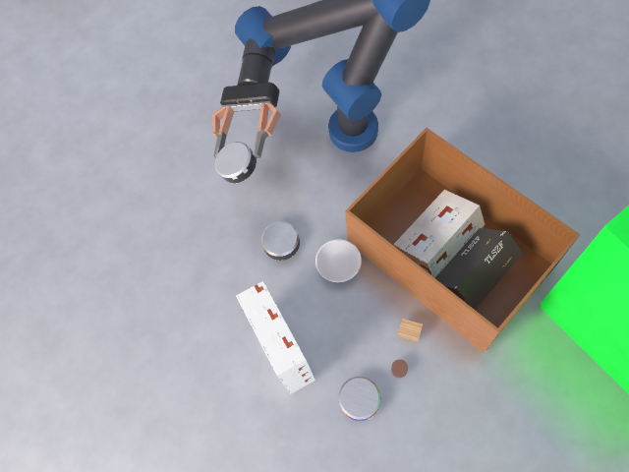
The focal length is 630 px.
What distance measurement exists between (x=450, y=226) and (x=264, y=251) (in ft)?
1.372

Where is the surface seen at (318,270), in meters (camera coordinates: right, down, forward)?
(0.010, 0.077, 1.395)

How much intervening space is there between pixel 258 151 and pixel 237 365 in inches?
17.95

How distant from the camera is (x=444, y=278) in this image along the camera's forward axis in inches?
51.99

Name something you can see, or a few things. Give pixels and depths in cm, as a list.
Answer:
- box (275,337): 116.4 cm
- block (410,329): 132.0 cm
- can (359,398): 127.6 cm

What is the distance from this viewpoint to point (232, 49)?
1691mm

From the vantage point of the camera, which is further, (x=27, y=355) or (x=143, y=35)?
(x=143, y=35)

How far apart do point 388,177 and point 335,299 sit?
29.0cm

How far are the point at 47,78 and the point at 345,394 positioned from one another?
115.8 centimetres

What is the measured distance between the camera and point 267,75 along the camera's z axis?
1399 mm

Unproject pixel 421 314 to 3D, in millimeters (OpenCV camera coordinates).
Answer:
(230, 169, 1369)

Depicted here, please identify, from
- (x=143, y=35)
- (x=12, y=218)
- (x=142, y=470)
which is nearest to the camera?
(x=142, y=470)

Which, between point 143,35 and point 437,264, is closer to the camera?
point 437,264

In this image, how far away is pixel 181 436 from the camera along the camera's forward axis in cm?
131.0

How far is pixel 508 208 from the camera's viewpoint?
1.345 meters

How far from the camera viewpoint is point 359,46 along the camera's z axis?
129.8 cm

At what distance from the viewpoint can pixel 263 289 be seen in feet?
3.943

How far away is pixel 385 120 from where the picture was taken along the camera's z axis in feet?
5.137
